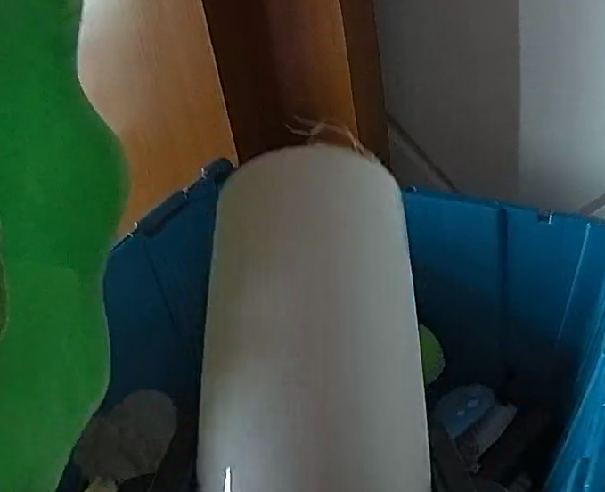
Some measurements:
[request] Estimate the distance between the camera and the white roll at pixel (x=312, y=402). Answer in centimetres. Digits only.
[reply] 9.1
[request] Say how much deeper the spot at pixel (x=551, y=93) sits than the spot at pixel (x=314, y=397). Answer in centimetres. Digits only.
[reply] 38.9
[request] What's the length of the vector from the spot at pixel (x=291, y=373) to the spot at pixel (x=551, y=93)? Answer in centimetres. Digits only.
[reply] 48.8
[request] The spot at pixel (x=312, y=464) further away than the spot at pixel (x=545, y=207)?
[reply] no
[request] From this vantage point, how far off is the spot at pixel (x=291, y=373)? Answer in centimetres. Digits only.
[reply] 9.5
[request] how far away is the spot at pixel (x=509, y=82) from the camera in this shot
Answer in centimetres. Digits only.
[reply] 50.1
